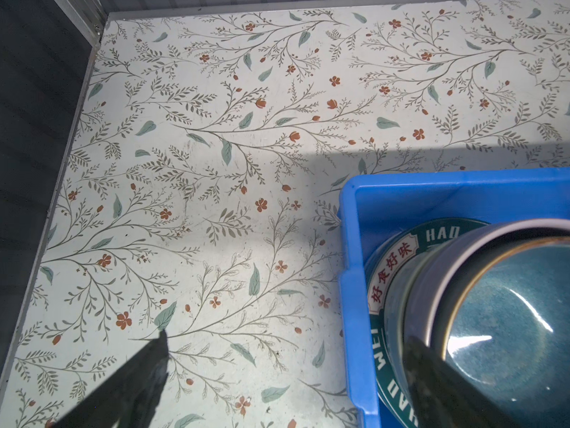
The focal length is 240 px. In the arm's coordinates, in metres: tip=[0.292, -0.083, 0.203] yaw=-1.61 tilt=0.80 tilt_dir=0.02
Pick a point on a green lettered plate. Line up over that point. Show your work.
Green lettered plate: pixel (394, 259)
Going straight down, the gripper lands at: (288, 321)
Offset right in the picture ≈ 0.109 m
Offset up in the picture ≈ 0.056 m
Picture right, in the arm's axes = (cos(yaw), sin(yaw)) = (cos(-1.61), sin(-1.61)) = (-0.039, -0.999)
Picture up, in the arm's axes = (-sin(yaw), cos(yaw)) = (0.999, -0.039)
Move = offset right · picture right + offset up · picture up = 0.109 · (-0.039, -0.999) + 0.056 · (0.999, -0.039) = (0.052, -0.111) m
Target = tip + move = (0.292, -0.083) + (0.052, -0.111) = (0.344, -0.194) m
Distance to move = √(0.052² + (-0.111)²) = 0.123 m
Already lined up (within 0.02 m)? 0.123 ≥ 0.02, so no
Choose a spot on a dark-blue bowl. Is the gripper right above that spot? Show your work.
Dark-blue bowl: pixel (532, 314)
Going straight down, the gripper lands at: (288, 321)
Offset right in the picture ≈ 0.189 m
Offset up in the picture ≈ 0.008 m
Picture right, in the arm's axes = (cos(yaw), sin(yaw)) = (cos(-1.61), sin(-1.61)) = (-0.039, -0.999)
Picture up, in the arm's axes = (-sin(yaw), cos(yaw)) = (0.999, -0.039)
Move = offset right · picture right + offset up · picture up = 0.189 · (-0.039, -0.999) + 0.008 · (0.999, -0.039) = (0.001, -0.189) m
Target = tip + move = (0.292, -0.083) + (0.001, -0.189) = (0.293, -0.272) m
Distance to move = √(0.001² + (-0.189)²) = 0.189 m
Lined up (within 0.02 m)? 0.189 ≥ 0.02, so no
